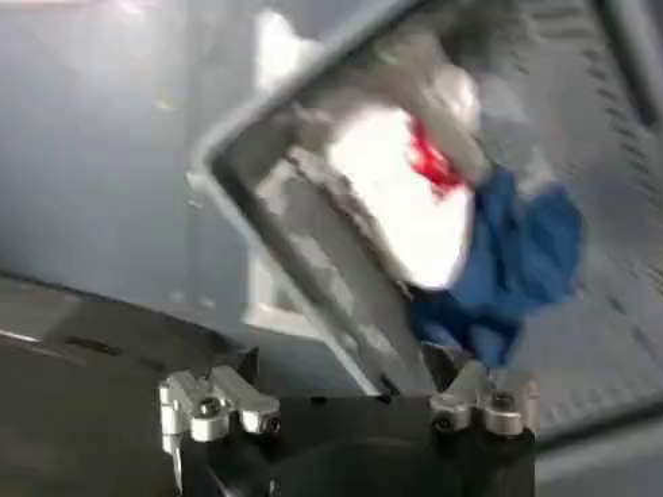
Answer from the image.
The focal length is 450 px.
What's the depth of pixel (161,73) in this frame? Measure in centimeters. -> approx. 38.1cm
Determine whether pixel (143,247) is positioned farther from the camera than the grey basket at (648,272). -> yes
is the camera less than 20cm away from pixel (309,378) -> no
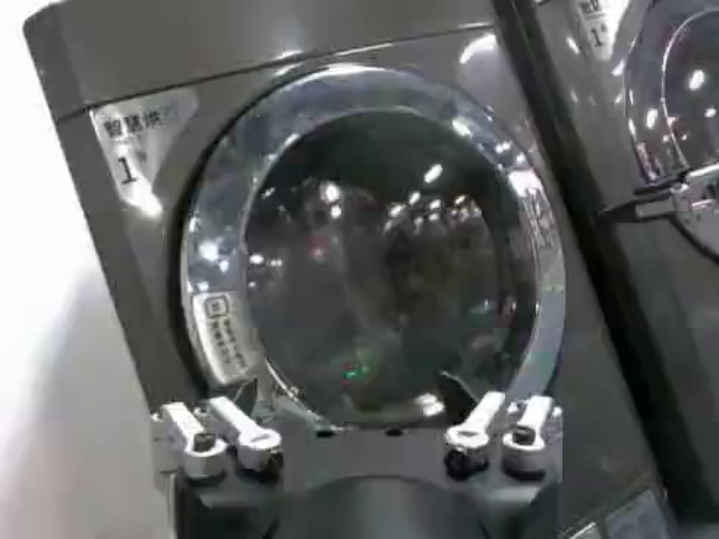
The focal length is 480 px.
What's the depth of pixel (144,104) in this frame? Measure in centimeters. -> approx. 56.6cm
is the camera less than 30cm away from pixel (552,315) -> no
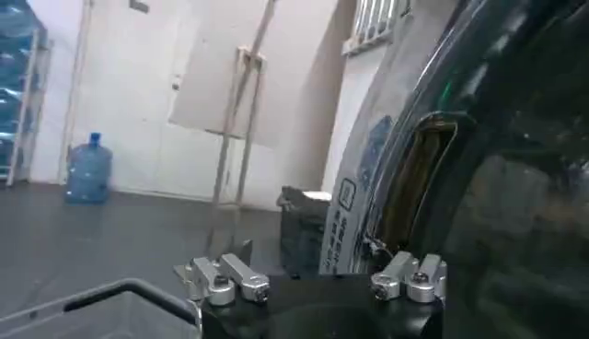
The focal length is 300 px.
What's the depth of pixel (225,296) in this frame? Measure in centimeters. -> approx. 13.0cm
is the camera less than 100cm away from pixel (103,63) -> no
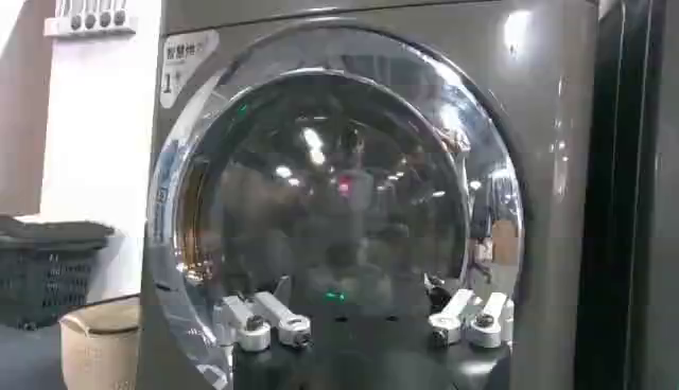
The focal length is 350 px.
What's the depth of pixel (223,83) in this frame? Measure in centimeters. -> approx. 55.4cm
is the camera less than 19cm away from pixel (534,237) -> no
